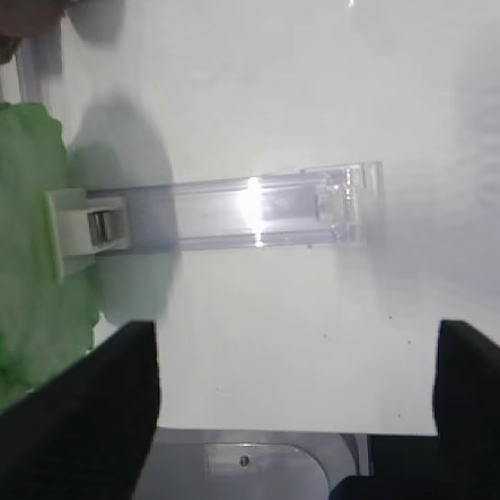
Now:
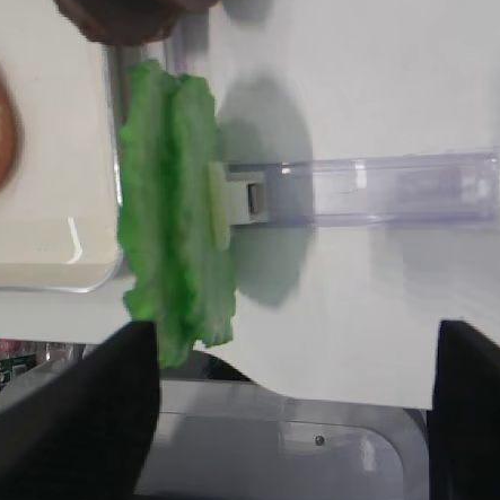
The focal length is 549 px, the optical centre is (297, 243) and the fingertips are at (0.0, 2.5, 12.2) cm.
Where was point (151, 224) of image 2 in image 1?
out of view
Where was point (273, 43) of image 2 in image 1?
[127, 64]
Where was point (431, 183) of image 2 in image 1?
[289, 202]
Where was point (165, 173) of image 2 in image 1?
out of view
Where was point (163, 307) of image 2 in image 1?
out of view
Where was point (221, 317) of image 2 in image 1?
[66, 354]
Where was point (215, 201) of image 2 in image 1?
[50, 232]
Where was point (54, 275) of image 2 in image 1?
out of view
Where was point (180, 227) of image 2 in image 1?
out of view
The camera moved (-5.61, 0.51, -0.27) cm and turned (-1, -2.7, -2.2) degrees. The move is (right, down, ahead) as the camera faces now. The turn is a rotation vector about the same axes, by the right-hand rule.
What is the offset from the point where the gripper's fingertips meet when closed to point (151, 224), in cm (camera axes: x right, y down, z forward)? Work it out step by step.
Match in image 1: out of view, so can't triangulate
Estimated depth ≈ 18.3 cm
Right of the camera = (x - centre x) · depth / focal length = (151 - 297) · 18.3 / 549 = -4.9 cm
Down from the camera = (y - centre y) · depth / focal length = (224 - 243) · 18.3 / 549 = -0.6 cm
From the fingertips = (right, down, depth) - fingertips = (-4.9, -0.6, 18.3) - (0.0, 2.5, 12.2) = (-4.9, -3.1, 6.1) cm
Between the fingers? no
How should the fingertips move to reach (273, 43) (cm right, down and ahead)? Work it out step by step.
Match in image 1: (127, 64)
Lens distortion: small
With the camera's turn undone = (127, 64) rotated by (1, 2.7, 2.2) degrees = (161, 50)
Parallax in x = 161 - 273 = -112 px
Pixels from centre = 161 - 297 = -136 px
Depth = (focal length · move right - pixels from centre · move ahead) / parallax = (549 · (-5.61) - (-136) · (-0.27)) / (-112) = (-3079.89 - 36.72) / (-112) = -3116.61 / (-112) = 27.8 cm
Right of the camera = (x - centre x) · depth / focal length = (273 - 297) · 27.8 / 549 = -1.2 cm
Down from the camera = (y - centre y) · depth / focal length = (43 - 243) · 27.8 / 549 = -10.1 cm
From the fingertips = (right, down, depth) - fingertips = (-1.2, -10.1, 27.8) - (0.0, 2.5, 12.2) = (-1.2, -12.6, 15.6) cm
Between the fingers? no
